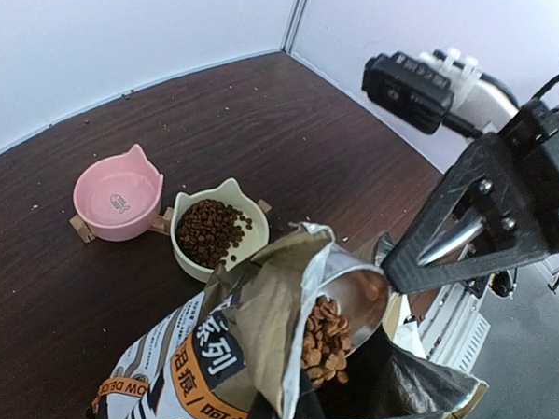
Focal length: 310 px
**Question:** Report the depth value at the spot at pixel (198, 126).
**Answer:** 57.7 cm

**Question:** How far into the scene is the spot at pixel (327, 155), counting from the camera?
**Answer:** 61.1 cm

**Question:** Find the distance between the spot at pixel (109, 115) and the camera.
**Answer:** 54.5 cm

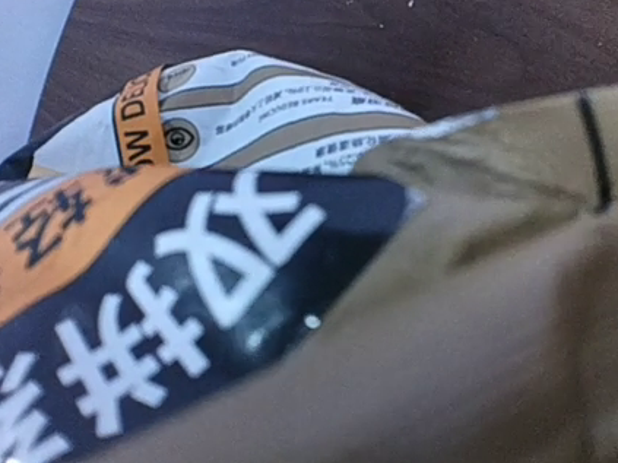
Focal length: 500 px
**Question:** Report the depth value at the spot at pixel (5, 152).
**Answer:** 49.3 cm

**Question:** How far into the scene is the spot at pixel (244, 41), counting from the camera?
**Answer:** 31.7 cm

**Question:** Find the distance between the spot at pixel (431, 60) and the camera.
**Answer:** 25.1 cm

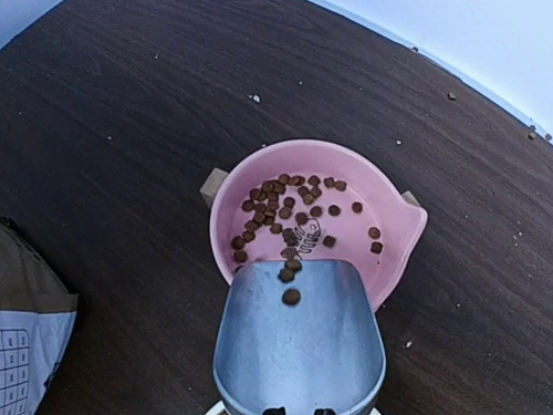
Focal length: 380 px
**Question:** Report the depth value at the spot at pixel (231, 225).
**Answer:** 25.0 cm

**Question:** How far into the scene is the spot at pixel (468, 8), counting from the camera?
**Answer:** 33.3 cm

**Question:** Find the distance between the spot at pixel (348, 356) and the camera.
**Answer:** 11.2 cm

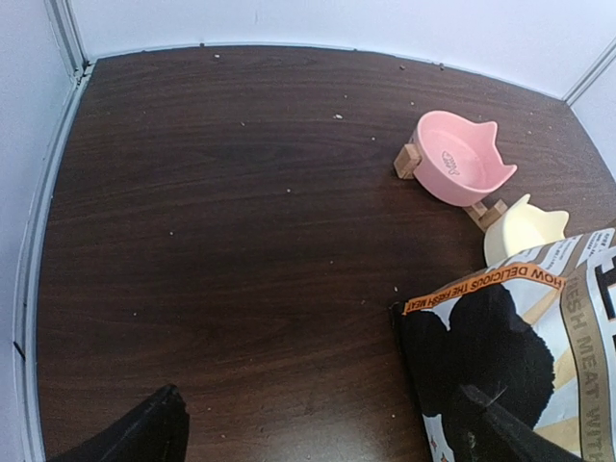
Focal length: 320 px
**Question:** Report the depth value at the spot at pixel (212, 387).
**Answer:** 24.5 cm

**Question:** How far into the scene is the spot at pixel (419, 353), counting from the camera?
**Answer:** 24.9 cm

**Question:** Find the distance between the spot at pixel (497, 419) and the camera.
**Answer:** 6.8 cm

